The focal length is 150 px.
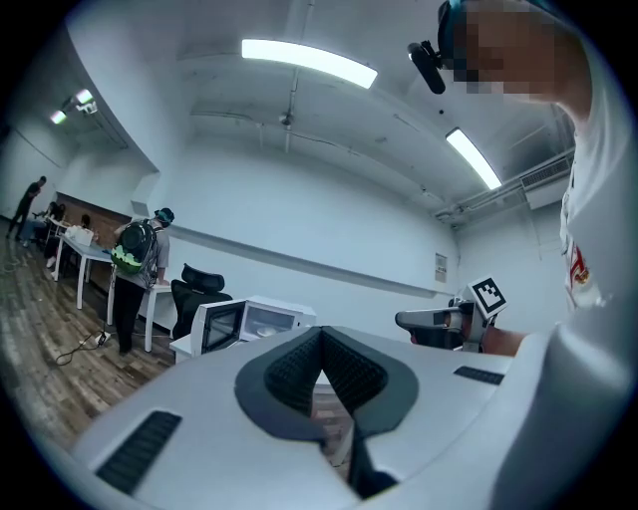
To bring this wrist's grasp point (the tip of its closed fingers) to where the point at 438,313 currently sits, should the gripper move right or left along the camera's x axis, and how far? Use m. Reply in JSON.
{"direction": "right", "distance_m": 0.180}

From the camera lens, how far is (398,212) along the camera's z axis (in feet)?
7.799

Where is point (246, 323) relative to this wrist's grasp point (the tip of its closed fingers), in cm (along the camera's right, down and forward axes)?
(-43.6, 36.0, 69.0)

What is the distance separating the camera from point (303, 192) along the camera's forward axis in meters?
2.023

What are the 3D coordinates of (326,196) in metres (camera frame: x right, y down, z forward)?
(0.110, -0.830, 2.095)

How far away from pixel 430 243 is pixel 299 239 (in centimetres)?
240.7

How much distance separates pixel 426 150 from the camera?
65.56 inches

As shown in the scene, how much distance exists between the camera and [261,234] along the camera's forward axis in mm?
1791

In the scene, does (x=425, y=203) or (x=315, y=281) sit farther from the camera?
(x=425, y=203)

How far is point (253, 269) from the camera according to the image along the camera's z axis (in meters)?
1.829

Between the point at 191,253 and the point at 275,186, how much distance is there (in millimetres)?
1454

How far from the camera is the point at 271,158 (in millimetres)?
2001

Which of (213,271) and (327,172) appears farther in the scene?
(327,172)

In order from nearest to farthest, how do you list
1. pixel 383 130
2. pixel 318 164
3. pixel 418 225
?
pixel 383 130 → pixel 318 164 → pixel 418 225

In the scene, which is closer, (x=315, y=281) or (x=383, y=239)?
(x=315, y=281)

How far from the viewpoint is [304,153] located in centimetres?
212.2

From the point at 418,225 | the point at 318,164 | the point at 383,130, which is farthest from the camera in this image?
the point at 418,225

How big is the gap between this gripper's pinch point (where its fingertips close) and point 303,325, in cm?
76.0

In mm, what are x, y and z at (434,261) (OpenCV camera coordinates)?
(2152, 141, 2413)

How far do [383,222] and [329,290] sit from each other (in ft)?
4.424

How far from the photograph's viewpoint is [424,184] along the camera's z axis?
6.721 ft

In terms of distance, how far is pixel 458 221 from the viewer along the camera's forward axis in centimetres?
252.1

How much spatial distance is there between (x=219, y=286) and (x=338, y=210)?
173.3cm

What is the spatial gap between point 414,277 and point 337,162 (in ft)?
7.353

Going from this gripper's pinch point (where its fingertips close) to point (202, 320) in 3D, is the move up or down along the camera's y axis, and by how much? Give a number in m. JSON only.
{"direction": "down", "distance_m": 0.184}

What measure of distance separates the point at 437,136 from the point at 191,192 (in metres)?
3.442

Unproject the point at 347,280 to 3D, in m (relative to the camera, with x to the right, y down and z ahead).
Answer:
(0.406, 0.378, 2.102)
